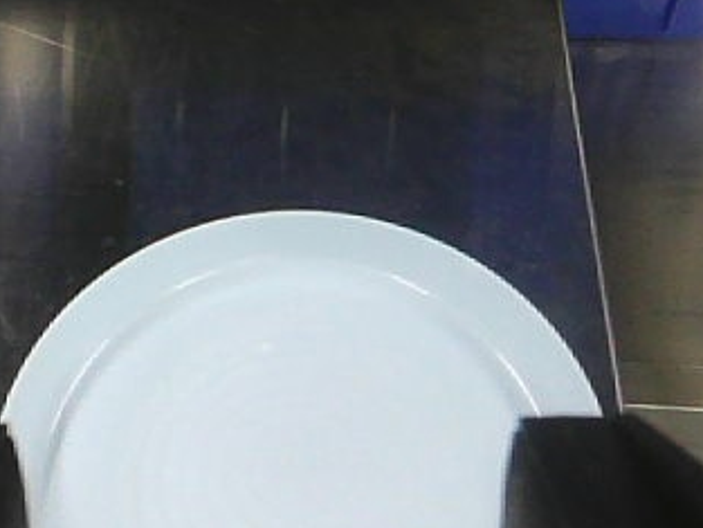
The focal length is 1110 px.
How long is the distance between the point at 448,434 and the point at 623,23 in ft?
2.739

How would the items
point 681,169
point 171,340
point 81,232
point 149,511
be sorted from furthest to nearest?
point 681,169, point 81,232, point 171,340, point 149,511

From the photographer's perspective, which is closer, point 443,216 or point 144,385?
point 144,385

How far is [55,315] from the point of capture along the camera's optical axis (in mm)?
382

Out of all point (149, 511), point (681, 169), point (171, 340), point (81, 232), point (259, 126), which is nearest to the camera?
point (149, 511)

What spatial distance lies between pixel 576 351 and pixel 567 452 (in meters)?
0.286

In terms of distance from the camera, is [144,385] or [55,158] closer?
[144,385]

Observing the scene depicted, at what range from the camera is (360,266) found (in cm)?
39.1

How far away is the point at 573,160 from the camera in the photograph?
1.443 feet

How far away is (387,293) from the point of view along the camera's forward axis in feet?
1.276

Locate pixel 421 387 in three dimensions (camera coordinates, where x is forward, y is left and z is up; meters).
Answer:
(0.370, -0.022, -0.040)

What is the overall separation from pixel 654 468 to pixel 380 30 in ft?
1.313

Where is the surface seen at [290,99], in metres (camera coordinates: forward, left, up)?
(0.454, 0.025, 0.067)

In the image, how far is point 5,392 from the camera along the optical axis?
1.190 feet

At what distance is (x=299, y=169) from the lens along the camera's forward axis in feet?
1.414

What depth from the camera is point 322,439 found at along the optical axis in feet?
1.168

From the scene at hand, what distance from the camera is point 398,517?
34.2cm

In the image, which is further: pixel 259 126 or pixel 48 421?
pixel 259 126

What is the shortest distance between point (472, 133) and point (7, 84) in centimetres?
19.3

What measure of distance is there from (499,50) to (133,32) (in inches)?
6.22

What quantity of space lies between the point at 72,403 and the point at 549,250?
0.581ft

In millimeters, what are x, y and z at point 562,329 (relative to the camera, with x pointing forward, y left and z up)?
(390, -71, -22)

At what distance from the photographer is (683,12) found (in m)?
1.098
